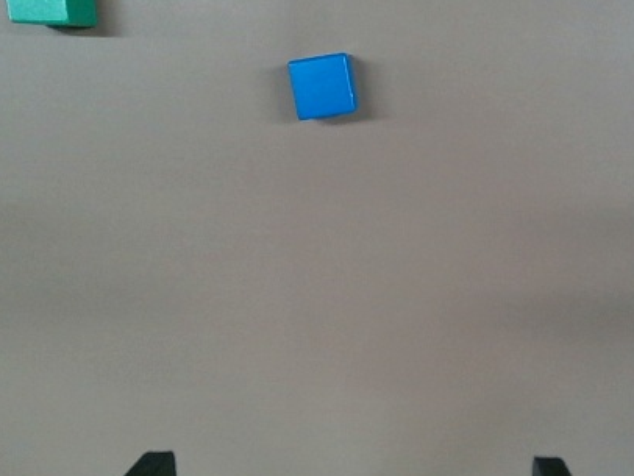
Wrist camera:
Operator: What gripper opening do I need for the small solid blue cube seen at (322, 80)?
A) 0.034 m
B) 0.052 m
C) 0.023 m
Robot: B
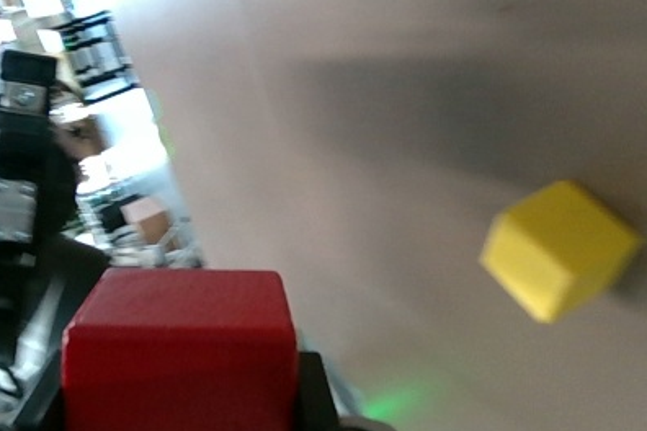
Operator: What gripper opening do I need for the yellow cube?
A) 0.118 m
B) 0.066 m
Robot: B
